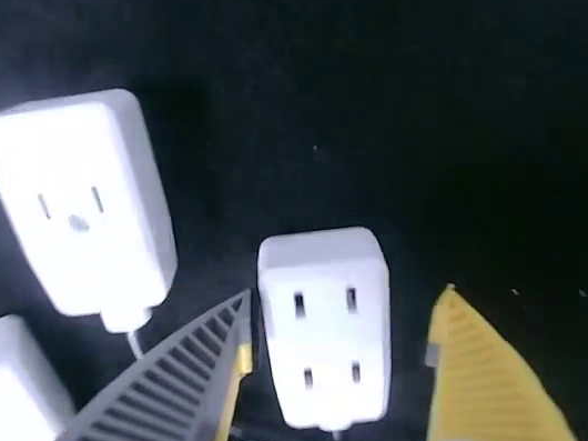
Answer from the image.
If I'm looking through this camera, how far away is the surface at 549,2, in centimeters? No need to be exact. Number only.

11

Compare the depth of the surface at 82,354 and the surface at 305,156. Which is farther?

surface at 82,354

Estimate how far from the lens the surface at 399,50 is. (in centimeters) No need to be exact. Number only.

11

Can you tell how far the surface at 457,246 is from the camera, in centimeters? No need to be exact. Number only.

13

how far between the surface at 305,156 and the surface at 24,149
(in centimeters) No need to be exact. Number only.

6

Which is the far one, the surface at 24,149 or the surface at 0,431?

surface at 0,431

